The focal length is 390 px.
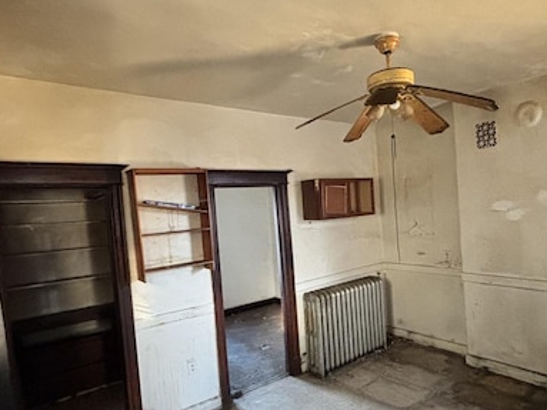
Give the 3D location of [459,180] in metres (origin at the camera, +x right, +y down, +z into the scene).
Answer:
(1.77, -0.22, 3.54)

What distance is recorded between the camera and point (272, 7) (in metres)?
1.84

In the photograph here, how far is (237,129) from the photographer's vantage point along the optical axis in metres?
3.52

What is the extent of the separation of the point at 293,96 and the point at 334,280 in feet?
6.52

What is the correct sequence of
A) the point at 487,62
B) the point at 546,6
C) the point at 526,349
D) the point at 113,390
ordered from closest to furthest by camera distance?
the point at 546,6 < the point at 487,62 < the point at 526,349 < the point at 113,390

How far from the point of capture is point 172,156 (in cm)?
317

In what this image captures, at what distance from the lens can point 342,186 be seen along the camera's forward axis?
3.96 m

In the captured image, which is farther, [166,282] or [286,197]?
[286,197]

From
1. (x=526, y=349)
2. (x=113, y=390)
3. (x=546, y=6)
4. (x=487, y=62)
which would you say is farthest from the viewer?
(x=113, y=390)

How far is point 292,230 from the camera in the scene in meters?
3.81

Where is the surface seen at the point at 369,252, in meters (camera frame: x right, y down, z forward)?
(1.15, 0.57, 4.44)

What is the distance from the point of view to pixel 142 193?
117 inches

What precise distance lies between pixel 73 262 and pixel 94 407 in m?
1.36

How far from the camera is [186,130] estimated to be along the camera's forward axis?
10.6 ft

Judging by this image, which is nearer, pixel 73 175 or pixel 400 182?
pixel 73 175

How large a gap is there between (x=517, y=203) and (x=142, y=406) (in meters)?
3.43

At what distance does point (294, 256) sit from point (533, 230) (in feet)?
6.94

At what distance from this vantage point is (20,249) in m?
3.67

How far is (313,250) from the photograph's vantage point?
396 centimetres

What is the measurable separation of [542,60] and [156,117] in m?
2.87

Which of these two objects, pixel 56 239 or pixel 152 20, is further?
pixel 56 239

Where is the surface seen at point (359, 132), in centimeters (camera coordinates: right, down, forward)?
(56, -46, 245)

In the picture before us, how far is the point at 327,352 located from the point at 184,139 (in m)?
2.39
